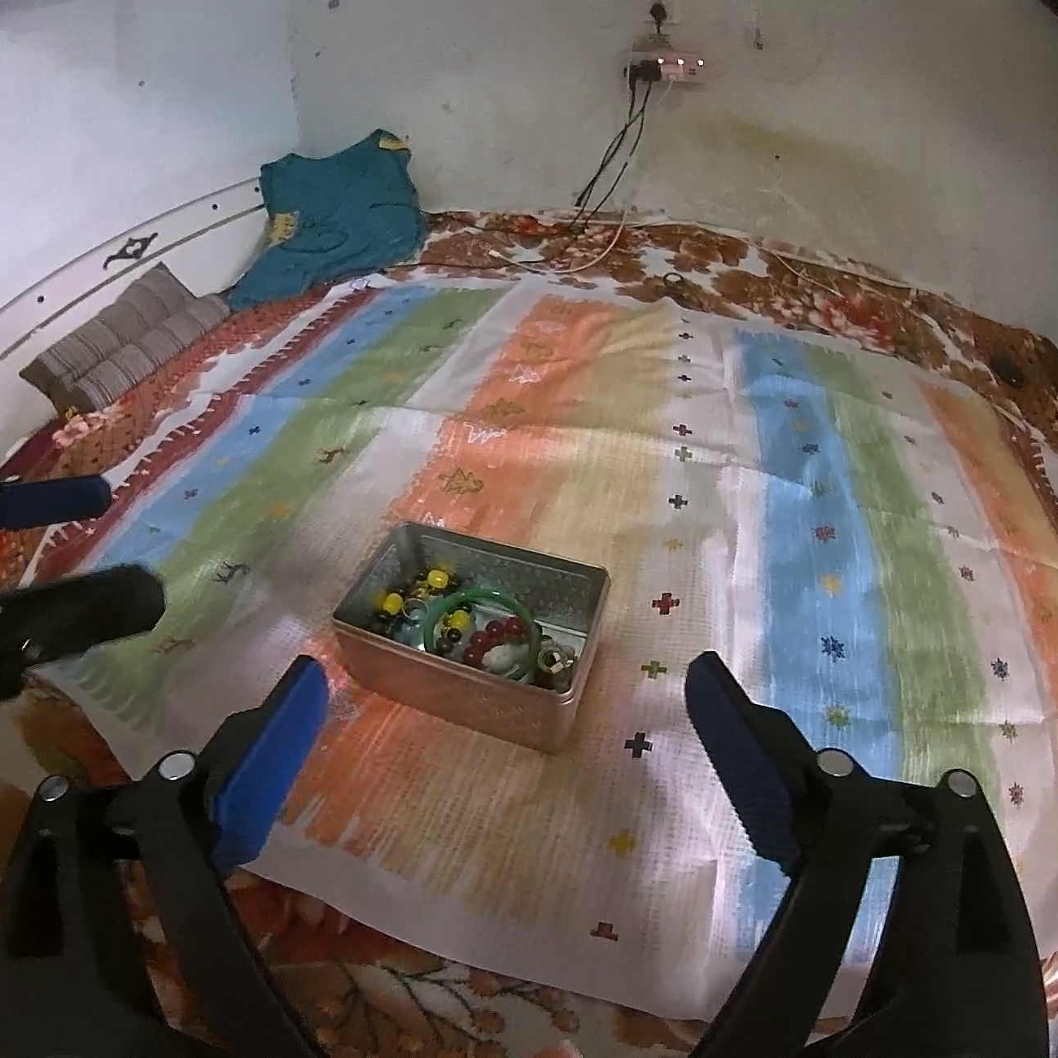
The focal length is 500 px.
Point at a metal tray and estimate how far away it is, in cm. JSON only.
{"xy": [563, 592], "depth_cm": 31.0}
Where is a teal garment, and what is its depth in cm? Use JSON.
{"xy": [355, 207], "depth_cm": 91.6}
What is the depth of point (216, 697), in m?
0.278
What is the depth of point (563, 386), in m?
0.554
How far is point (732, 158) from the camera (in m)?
0.759
